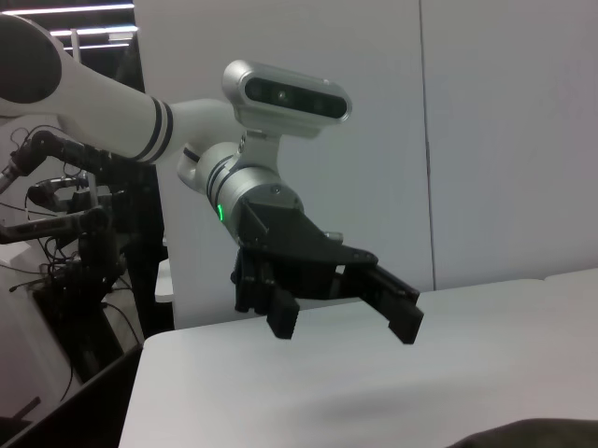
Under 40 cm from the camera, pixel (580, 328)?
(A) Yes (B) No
(B) No
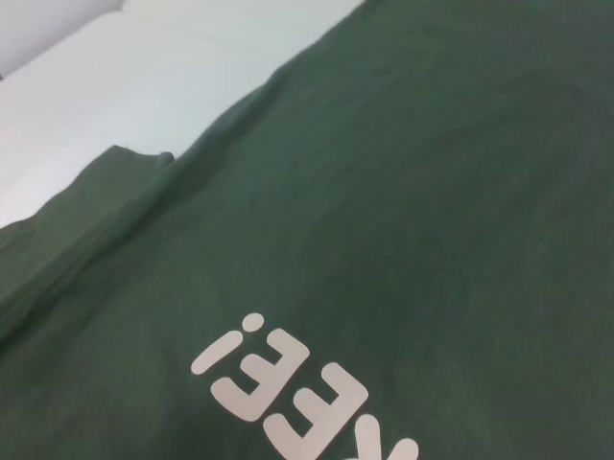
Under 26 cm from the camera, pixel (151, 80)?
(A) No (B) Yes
(A) No
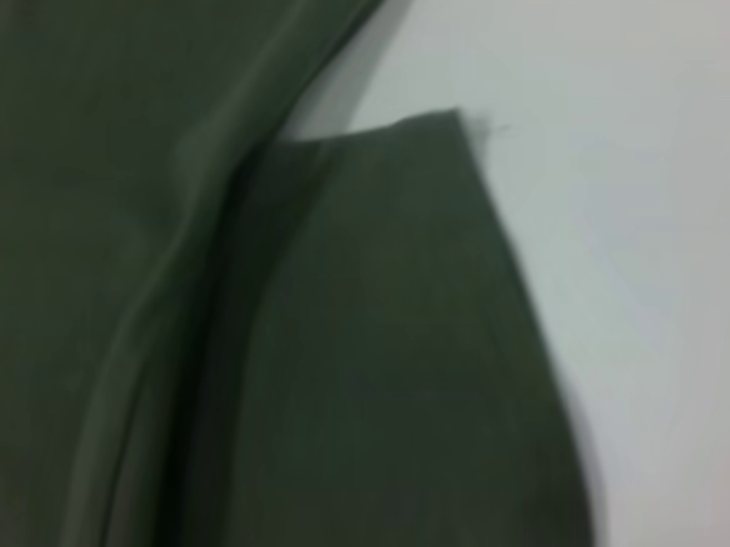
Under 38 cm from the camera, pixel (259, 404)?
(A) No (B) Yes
(B) Yes
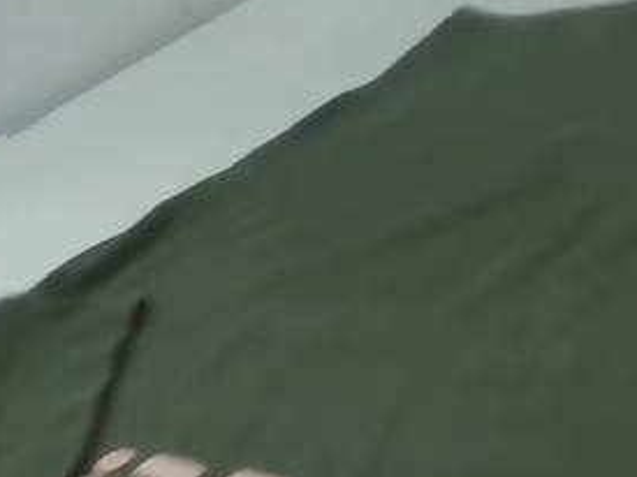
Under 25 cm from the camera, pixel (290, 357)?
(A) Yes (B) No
(B) No
